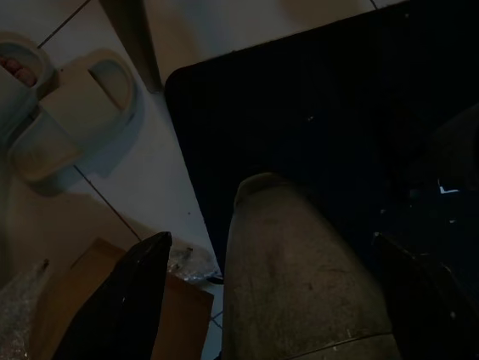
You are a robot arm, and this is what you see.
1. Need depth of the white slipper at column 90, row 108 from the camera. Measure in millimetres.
In camera coordinates, the white slipper at column 90, row 108 has a depth of 536 millimetres.
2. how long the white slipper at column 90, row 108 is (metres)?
The maximum extent of the white slipper at column 90, row 108 is roughly 0.250 metres.
